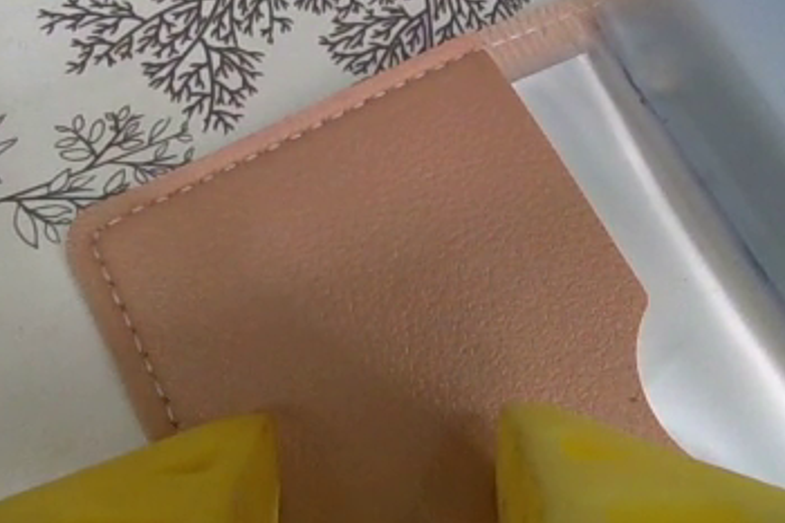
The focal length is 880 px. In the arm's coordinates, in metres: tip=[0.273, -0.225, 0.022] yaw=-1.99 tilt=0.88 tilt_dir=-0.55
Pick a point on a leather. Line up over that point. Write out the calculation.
Leather: pixel (391, 272)
Going straight down, the gripper lands at: (379, 457)
Offset right in the image ≈ 0.001 m
Offset up in the image ≈ 0.021 m
Image right, in the arm's axes = (cos(yaw), sin(yaw)) = (cos(-1.99), sin(-1.99)) = (-0.407, -0.913)
Image up, in the arm's axes = (-sin(yaw), cos(yaw)) = (0.913, -0.407)
Move = offset right * image right + offset up * image up = 0.001 * (-0.407, -0.913) + 0.021 * (0.913, -0.407) = (0.019, -0.009) m
New position = tip + move = (0.273, -0.225) + (0.019, -0.009) = (0.292, -0.234) m
Distance to move = sqrt(0.019^2 + (-0.009)^2) = 0.021 m
Lined up before the move (within 0.02 m)? 0.021 >= 0.02, so no
